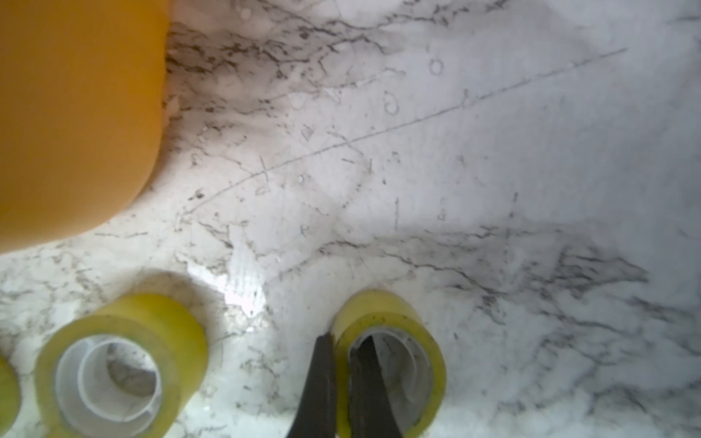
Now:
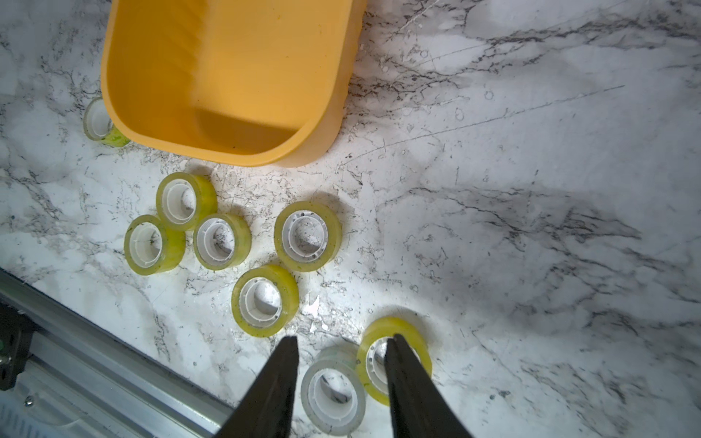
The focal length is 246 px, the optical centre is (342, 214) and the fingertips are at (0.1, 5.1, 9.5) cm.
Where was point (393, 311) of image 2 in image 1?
out of view
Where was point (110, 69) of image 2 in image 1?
out of view
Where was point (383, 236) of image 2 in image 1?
[283, 336]
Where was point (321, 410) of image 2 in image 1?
out of view
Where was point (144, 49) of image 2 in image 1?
out of view
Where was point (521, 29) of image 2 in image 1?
out of view
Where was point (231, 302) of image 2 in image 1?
out of view
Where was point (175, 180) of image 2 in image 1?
out of view
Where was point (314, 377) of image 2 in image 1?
out of view
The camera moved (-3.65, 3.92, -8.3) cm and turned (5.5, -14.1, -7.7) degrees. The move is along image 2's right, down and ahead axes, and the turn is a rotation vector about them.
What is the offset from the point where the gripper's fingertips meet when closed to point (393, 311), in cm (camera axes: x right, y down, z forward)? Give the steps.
Same point in image 1: out of view, so can't triangulate
Depth by eye ~ 18.0 cm
Right of the camera ~ 3.7 cm
Down from the camera ~ 6.7 cm
Offset = (right, down, depth) - fingertips = (3.7, 6.7, 18.0) - (0.1, 5.1, 9.5) = (3.6, 1.6, 8.5) cm
If I closed now, would that point be between the fingertips? no
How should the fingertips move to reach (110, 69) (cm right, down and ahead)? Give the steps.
Same point in image 1: out of view, so can't triangulate
Depth by eye ~ 16.4 cm
Right of the camera ~ -15.5 cm
Down from the camera ~ -9.1 cm
Offset = (right, down, depth) - fingertips = (-15.5, -9.1, 16.4) - (0.1, 5.1, 9.5) = (-15.6, -14.2, 6.9) cm
If I closed now, would that point be between the fingertips? no
